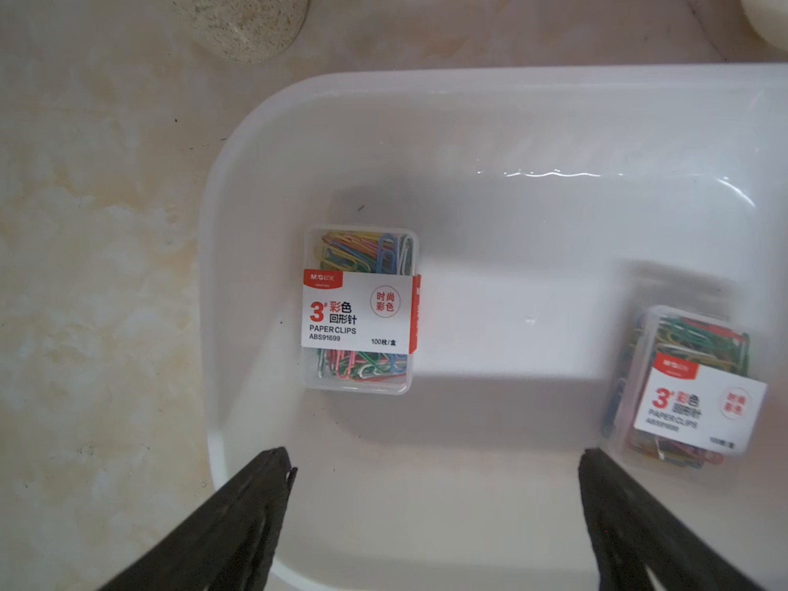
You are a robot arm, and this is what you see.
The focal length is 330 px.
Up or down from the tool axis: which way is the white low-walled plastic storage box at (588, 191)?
Up.
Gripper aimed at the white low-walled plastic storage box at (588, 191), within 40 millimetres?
No.
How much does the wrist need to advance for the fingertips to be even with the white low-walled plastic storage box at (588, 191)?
93 millimetres.
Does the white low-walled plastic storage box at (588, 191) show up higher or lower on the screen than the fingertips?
Higher.
